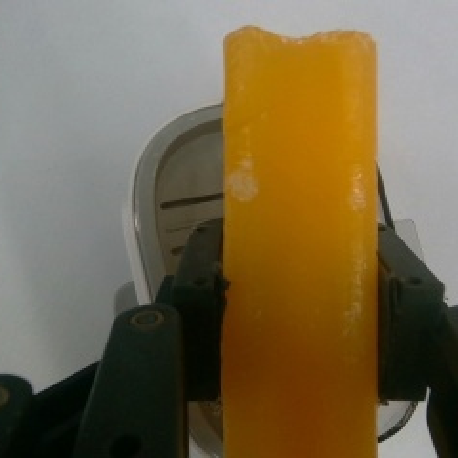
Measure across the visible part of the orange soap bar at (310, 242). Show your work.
Actual span ~ 3.0 cm
Opposite edges: (224, 242), (374, 242)
Span in the image = 374 - 224 = 150 px
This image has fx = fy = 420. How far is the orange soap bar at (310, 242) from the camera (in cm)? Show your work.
Distance = focal length * actual span / span in the image = 420 * 3.0 / 150 = 8.4 cm
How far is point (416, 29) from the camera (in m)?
0.194
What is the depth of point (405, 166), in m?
0.191
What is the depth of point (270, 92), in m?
0.081
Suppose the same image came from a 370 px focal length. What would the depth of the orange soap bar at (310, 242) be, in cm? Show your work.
Distance = focal length * actual span / span in the image = 370 * 3.0 / 150 = 7.4 cm
